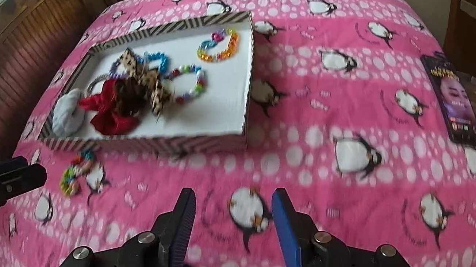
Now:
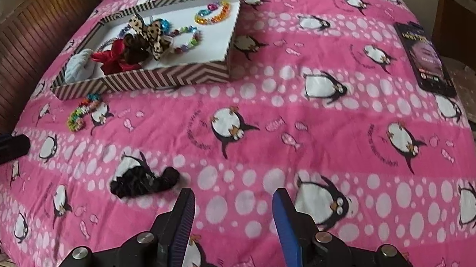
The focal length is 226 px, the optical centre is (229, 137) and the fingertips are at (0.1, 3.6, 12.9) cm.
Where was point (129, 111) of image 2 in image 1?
[129, 181]
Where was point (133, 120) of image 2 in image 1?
[134, 193]
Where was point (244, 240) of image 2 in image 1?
out of view
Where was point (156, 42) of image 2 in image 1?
[154, 93]
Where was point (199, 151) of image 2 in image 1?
[217, 244]
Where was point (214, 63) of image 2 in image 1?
[229, 135]
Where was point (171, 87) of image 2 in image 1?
[177, 154]
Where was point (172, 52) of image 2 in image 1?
[174, 102]
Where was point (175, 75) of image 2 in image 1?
[180, 144]
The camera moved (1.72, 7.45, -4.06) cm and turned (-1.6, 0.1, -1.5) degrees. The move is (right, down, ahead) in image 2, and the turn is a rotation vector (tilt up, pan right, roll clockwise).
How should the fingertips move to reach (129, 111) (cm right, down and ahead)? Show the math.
In image 1: (129, 181)
Lens distortion: too large to triangulate
Depth by eye: about 27.5 cm
Right of the camera: about -13.3 cm
Down from the camera: about -3.5 cm
Offset = (right, down, depth) - fingertips = (-13.3, -3.5, 27.5) - (0.1, 3.6, 12.9) = (-13.4, -7.1, 14.6) cm
Would closing now pinch that exact spot? no
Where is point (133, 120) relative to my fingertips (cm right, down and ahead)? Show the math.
In image 1: (134, 193)
Lens distortion: too large to triangulate
Depth by eye: about 26.5 cm
Right of the camera: about -12.2 cm
Down from the camera: about -2.3 cm
Offset = (right, down, depth) - fingertips = (-12.2, -2.3, 26.5) - (0.1, 3.6, 12.9) = (-12.3, -5.9, 13.6) cm
Would closing now pinch that exact spot? no
